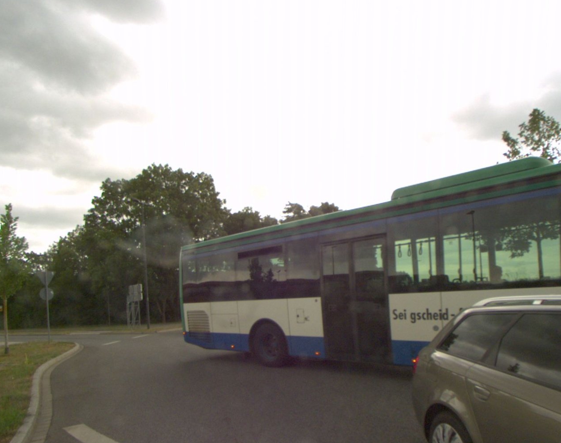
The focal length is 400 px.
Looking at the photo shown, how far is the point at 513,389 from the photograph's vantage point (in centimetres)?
251

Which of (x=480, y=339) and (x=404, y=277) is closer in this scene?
(x=480, y=339)

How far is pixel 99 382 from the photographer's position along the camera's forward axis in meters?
8.28

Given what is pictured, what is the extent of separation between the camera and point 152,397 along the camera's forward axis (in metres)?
6.71

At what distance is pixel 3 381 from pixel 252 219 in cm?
3833

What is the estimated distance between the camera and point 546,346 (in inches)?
86.2

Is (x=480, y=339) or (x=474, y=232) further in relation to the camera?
(x=474, y=232)

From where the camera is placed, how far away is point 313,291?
7.76 metres

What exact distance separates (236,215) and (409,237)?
42.0m

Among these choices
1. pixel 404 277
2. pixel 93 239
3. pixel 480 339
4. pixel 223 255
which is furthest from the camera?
pixel 93 239

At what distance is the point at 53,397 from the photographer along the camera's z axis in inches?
280

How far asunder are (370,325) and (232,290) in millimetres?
4022

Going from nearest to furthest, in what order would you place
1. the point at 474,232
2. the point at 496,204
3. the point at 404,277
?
the point at 496,204 < the point at 404,277 < the point at 474,232

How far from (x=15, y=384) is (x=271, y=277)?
5.87 m

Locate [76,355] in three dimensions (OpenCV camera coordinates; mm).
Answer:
(-7510, 4841, 13964)

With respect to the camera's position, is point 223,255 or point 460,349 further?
point 223,255

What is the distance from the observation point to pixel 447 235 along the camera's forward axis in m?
8.04

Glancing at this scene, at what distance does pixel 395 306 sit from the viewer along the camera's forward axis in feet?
20.5

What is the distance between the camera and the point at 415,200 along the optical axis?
6436 mm

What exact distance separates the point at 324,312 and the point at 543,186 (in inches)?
148

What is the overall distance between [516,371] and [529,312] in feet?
9.60

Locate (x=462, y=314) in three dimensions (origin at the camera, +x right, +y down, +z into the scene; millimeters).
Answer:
(2531, 1292, 5564)

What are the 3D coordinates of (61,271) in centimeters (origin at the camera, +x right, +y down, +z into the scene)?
(-2738, 623, 4964)
